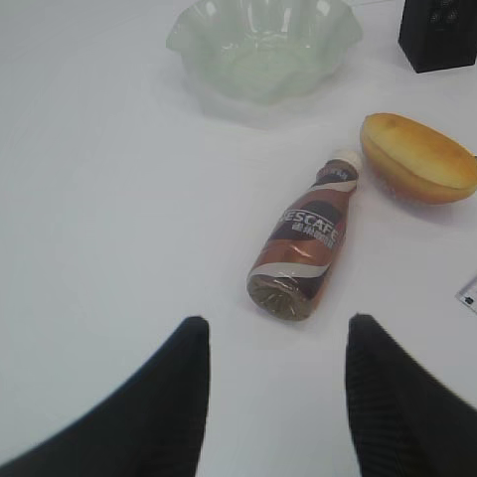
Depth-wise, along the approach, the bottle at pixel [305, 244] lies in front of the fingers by 235 mm.
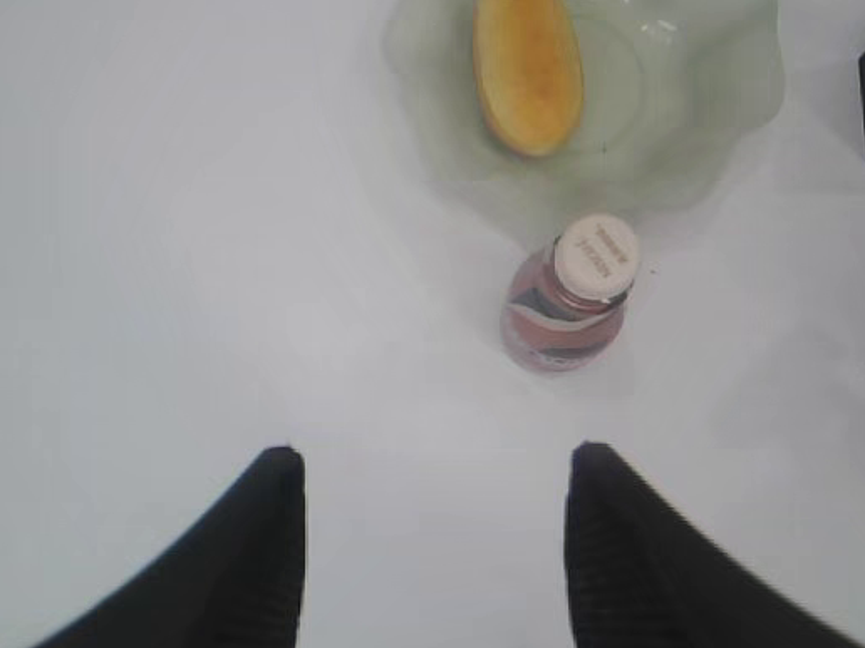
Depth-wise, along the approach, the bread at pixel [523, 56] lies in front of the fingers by 359 mm.
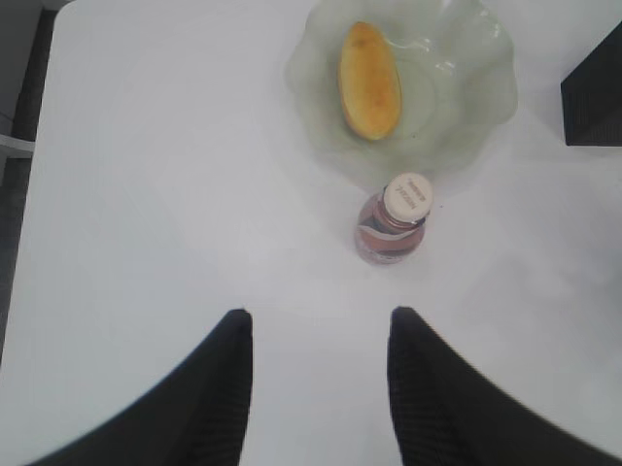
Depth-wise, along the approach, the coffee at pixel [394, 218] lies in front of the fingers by 203 mm.
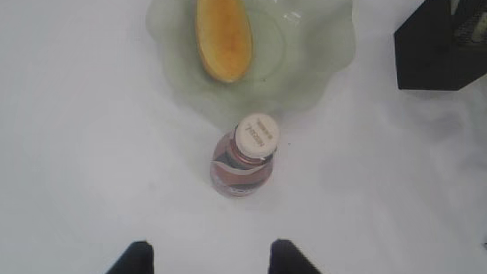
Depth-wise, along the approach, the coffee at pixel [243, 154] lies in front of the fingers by 206 mm.
